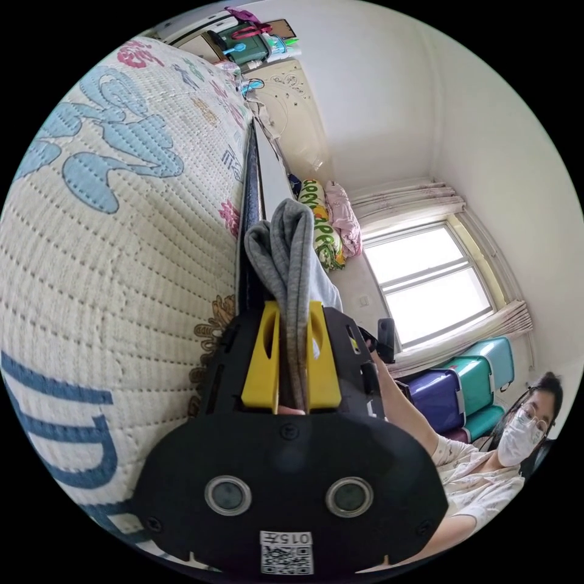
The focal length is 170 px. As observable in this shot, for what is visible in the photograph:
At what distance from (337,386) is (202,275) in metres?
0.106

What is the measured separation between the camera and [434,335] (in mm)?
1492

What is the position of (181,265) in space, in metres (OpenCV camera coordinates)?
(-0.070, -0.020, 0.089)

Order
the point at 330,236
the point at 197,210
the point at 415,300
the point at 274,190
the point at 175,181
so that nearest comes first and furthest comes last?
the point at 175,181 < the point at 197,210 < the point at 274,190 < the point at 330,236 < the point at 415,300

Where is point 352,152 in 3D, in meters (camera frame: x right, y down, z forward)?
(0.715, -1.857, 1.621)

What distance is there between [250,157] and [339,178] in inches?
89.52

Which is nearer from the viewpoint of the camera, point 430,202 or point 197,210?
point 197,210

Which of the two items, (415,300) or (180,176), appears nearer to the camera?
(180,176)

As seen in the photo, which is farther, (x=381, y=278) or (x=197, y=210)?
(x=381, y=278)

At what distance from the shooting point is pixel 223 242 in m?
0.141

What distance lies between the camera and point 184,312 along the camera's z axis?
8.4 cm

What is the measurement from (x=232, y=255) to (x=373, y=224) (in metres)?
2.152

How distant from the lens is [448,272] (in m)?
1.636

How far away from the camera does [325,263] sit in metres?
1.644

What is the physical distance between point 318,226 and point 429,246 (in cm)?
167.7

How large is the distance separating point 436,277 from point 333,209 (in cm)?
151.8

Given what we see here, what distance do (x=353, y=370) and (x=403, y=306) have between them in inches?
80.76

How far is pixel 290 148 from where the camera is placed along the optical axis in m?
1.459

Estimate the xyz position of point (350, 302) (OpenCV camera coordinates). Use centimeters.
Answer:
(56.2, 3.6, 170.9)

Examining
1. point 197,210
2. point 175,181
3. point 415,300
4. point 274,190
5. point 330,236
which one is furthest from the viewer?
point 415,300

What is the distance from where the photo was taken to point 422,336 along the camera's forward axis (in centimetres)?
155.9

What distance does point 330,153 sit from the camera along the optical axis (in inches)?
64.12

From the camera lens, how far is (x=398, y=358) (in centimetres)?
121.6
